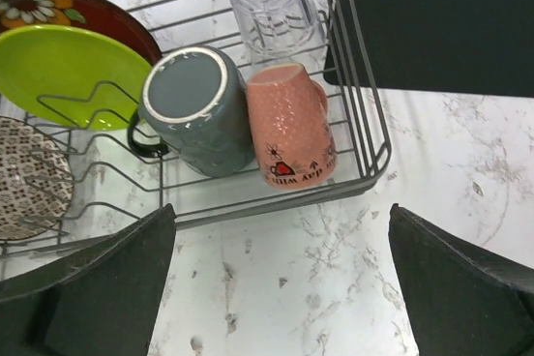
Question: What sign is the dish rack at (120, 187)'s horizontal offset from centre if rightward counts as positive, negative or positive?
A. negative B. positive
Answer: A. negative

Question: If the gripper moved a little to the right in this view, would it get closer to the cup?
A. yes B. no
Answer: B. no

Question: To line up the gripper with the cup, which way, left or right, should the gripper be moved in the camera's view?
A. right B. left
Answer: B. left

